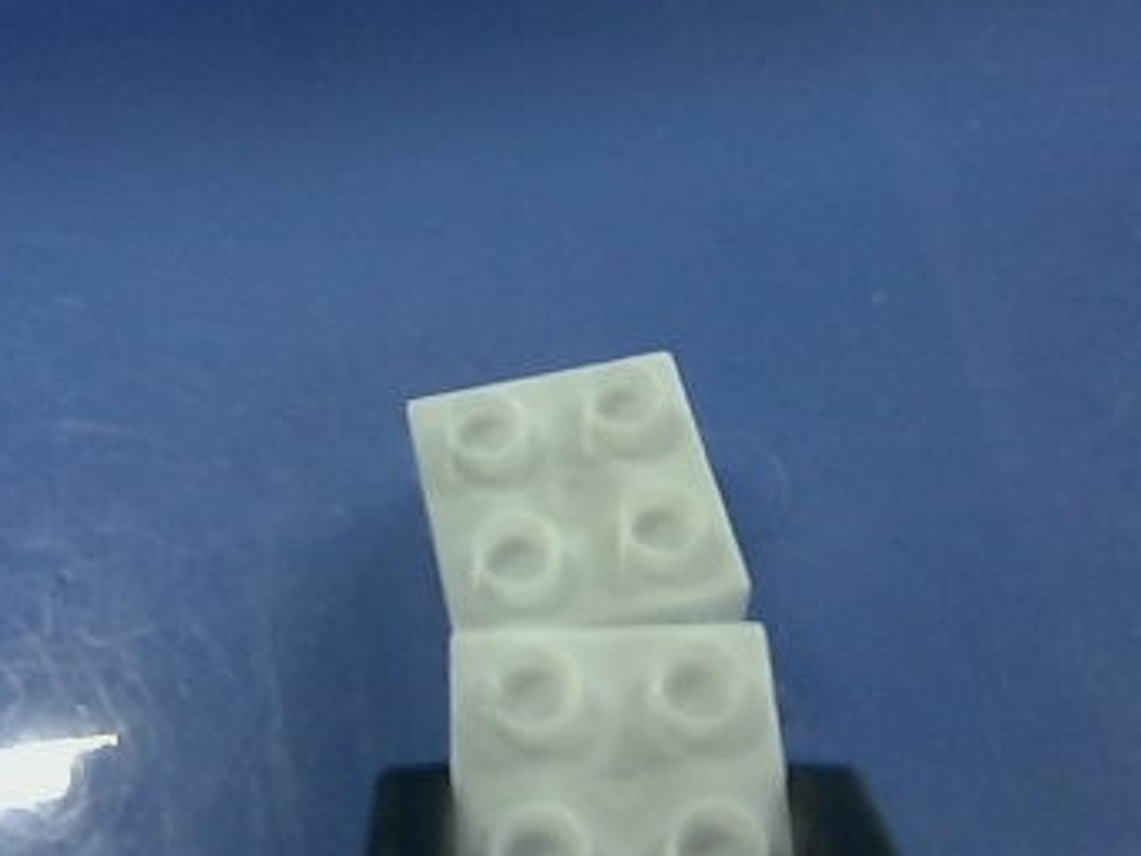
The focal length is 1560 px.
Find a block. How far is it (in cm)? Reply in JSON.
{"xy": [575, 505], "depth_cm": 17.1}
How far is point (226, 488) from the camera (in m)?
0.196
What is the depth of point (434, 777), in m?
0.155
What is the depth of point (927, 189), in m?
0.224
